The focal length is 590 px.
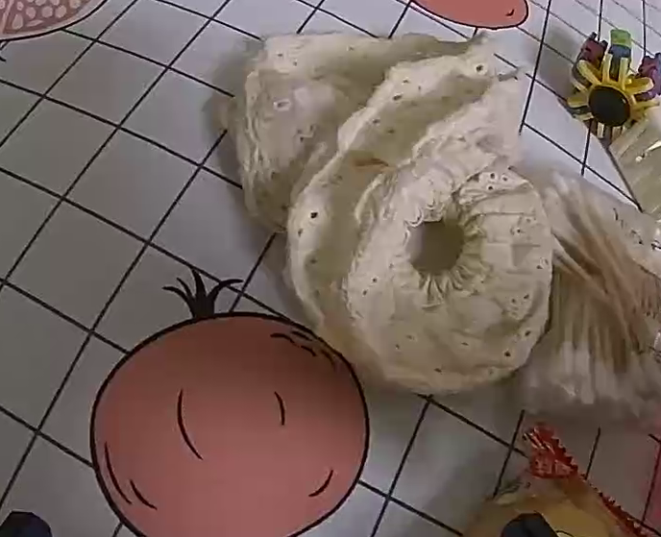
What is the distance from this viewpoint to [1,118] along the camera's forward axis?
0.154m

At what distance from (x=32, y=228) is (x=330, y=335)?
0.084 metres

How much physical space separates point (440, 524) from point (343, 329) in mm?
57

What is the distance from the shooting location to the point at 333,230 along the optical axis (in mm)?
132

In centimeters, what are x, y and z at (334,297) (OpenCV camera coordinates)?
(0.1, 0.6, 13.1)

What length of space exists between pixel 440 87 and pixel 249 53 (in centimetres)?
7.5

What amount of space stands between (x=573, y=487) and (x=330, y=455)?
0.064 m

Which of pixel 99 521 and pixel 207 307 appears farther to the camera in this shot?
pixel 207 307

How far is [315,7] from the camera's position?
0.204 meters

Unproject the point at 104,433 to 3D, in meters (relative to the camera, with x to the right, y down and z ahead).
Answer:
(-0.053, 0.038, 0.127)

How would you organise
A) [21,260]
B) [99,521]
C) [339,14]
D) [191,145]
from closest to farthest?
[99,521]
[21,260]
[191,145]
[339,14]

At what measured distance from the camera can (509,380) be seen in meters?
0.159

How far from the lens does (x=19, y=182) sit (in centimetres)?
14.7

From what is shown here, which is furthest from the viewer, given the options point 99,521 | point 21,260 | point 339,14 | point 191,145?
point 339,14

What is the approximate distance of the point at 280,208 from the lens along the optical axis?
14.8 centimetres

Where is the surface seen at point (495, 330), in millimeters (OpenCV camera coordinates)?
(41, 15, 143)

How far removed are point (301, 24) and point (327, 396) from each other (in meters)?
0.131

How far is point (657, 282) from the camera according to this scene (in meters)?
0.148

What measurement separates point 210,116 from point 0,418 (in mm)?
104

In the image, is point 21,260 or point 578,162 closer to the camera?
point 21,260

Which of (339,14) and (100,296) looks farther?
(339,14)

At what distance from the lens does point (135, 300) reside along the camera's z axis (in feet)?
0.467

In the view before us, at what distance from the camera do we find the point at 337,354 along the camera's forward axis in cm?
15.0
